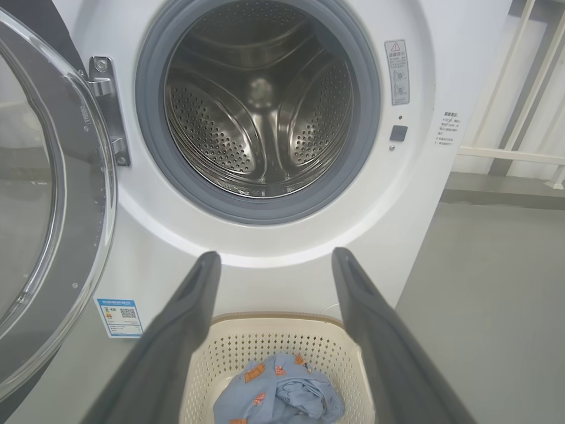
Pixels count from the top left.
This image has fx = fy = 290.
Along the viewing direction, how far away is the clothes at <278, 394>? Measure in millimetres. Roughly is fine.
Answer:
410 mm
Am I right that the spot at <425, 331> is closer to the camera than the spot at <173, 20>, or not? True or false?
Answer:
False
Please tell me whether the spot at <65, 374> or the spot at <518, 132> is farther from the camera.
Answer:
The spot at <518, 132>
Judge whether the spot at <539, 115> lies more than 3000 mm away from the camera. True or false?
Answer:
False
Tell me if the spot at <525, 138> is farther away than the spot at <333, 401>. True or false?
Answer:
True
